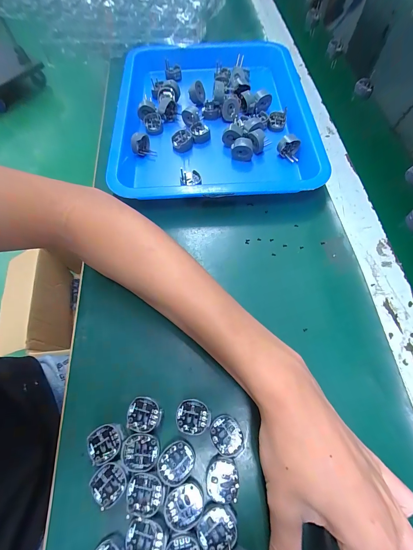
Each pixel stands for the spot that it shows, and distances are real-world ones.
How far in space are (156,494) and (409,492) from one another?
7.01 inches

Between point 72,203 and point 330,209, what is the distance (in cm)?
27.9

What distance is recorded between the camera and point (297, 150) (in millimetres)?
345

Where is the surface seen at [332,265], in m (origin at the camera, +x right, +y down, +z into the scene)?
(0.134, -0.010, 0.276)

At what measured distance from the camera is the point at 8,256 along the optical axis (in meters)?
0.688

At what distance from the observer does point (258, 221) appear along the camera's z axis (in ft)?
1.012

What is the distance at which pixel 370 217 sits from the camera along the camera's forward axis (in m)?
0.309

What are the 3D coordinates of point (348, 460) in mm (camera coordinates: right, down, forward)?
(86, 112, 157)

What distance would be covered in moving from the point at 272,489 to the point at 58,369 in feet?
1.329

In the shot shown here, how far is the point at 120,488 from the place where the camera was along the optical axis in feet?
0.630

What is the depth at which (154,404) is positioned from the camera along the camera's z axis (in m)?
0.216

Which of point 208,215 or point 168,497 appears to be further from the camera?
point 208,215

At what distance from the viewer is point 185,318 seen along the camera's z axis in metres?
0.206

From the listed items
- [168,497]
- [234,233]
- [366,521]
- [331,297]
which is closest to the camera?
[366,521]

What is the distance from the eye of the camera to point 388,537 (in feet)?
0.458

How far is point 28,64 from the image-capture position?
1.780 meters

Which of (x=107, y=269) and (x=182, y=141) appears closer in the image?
(x=107, y=269)

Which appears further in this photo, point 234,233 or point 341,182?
point 341,182

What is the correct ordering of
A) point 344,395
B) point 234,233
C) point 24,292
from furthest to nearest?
point 24,292, point 234,233, point 344,395

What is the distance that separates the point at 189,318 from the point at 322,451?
0.121 meters

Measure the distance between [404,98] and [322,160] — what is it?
3.866 ft

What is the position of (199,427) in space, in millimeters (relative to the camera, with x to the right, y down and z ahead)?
(-5, 123, 208)

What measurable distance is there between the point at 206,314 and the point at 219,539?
0.503 feet
